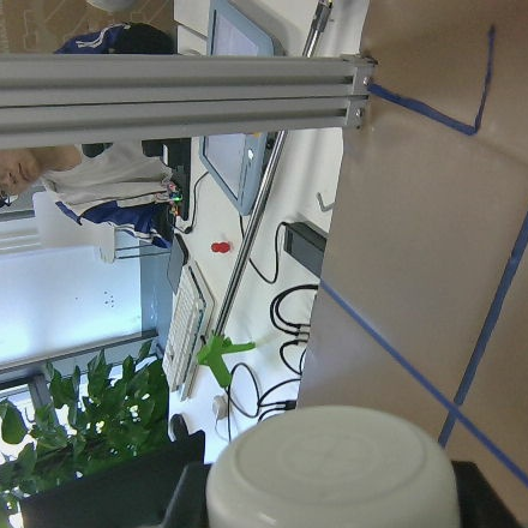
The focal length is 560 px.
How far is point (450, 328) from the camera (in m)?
0.527
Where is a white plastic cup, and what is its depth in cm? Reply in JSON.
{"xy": [322, 491], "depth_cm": 11.6}
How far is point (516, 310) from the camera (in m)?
0.459
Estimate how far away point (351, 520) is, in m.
0.108
